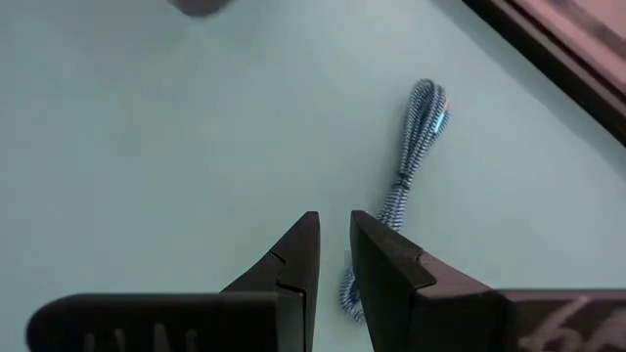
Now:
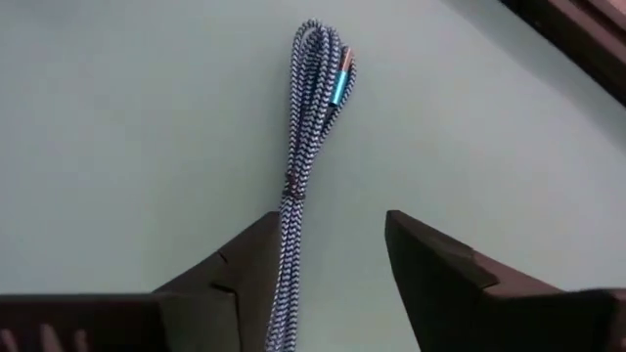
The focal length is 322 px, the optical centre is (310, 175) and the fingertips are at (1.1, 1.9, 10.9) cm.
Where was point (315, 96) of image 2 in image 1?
[424, 125]
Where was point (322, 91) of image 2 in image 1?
[430, 122]
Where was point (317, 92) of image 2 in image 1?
[426, 122]
